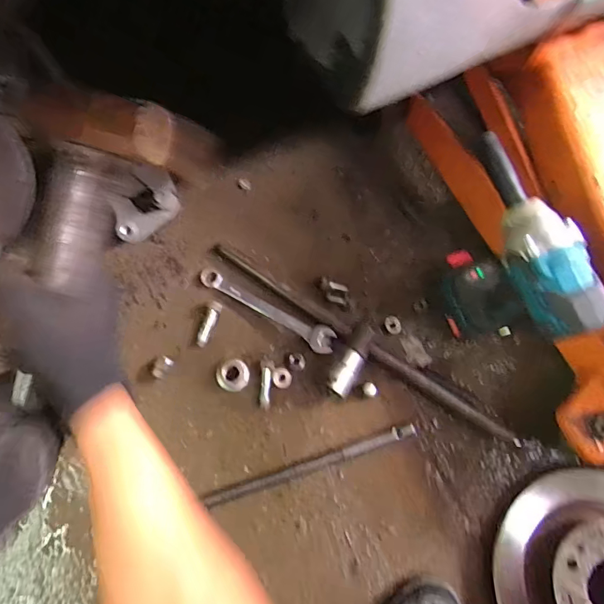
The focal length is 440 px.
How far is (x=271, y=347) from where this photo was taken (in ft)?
1.980

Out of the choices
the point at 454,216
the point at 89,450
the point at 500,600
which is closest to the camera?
the point at 89,450

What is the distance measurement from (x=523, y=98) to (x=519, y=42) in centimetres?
20.7

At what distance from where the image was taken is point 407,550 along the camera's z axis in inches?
21.63

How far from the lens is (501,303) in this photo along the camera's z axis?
55.0 cm

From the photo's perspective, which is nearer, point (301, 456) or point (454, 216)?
point (301, 456)

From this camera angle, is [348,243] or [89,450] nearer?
[89,450]

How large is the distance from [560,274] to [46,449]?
43.3 cm

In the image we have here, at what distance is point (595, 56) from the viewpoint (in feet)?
1.473

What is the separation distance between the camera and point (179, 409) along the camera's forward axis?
58.4cm

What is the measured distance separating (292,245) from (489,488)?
0.411 m

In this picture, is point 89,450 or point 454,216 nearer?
point 89,450

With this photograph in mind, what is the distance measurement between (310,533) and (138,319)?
35.5cm

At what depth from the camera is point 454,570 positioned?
1.774 ft

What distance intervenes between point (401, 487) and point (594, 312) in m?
0.320

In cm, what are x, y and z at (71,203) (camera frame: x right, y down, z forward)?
(-17.2, -7.4, 33.1)

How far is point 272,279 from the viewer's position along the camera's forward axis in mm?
619

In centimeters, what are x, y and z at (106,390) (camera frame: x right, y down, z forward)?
(-13.6, 6.1, 31.0)

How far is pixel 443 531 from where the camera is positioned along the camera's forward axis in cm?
55.5

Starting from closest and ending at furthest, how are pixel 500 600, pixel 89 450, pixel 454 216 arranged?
pixel 89 450 < pixel 500 600 < pixel 454 216

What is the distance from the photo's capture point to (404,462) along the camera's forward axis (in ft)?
1.885

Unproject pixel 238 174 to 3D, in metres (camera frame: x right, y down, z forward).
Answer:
(-0.096, -0.193, 0.667)

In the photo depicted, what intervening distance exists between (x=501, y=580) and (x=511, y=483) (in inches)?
4.28
